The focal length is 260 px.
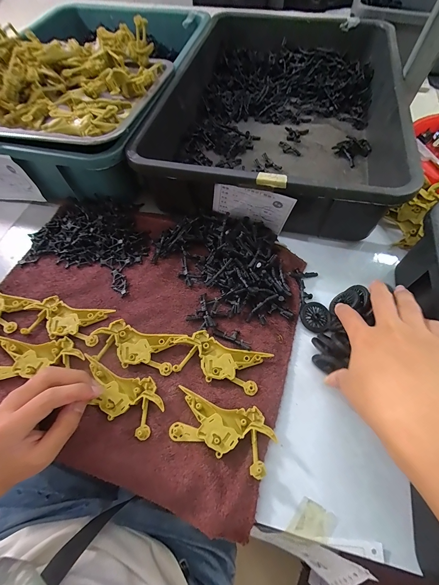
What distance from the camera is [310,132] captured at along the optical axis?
1.621 ft

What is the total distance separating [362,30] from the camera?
1.712 ft

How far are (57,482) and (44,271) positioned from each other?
315 millimetres

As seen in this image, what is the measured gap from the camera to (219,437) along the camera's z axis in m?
0.25

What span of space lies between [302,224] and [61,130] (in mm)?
363

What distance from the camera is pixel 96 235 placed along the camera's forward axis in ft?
1.23

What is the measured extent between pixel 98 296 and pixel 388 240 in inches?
16.17

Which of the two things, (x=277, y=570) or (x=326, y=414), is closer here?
(x=326, y=414)

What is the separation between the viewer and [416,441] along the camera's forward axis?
147 mm

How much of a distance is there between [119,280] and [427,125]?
592mm

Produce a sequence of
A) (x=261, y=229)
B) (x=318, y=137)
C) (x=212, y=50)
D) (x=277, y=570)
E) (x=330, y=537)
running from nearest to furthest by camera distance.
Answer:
(x=330, y=537), (x=261, y=229), (x=318, y=137), (x=212, y=50), (x=277, y=570)

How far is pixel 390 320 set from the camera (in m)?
0.21

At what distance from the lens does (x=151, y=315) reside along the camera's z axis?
0.33 metres

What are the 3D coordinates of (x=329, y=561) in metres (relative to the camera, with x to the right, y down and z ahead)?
(0.111, 0.271, 0.265)

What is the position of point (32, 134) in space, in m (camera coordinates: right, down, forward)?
(-0.263, -0.223, 0.369)

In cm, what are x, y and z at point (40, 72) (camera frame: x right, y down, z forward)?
(-30.7, -37.7, 44.9)

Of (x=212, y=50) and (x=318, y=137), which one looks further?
(x=212, y=50)

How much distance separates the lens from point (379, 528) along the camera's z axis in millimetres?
226

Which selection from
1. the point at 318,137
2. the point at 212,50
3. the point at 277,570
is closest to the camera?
the point at 318,137

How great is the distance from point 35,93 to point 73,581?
654mm

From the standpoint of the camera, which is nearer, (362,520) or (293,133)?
(362,520)

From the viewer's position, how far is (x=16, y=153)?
1.228ft

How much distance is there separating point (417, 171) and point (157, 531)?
55.5 centimetres
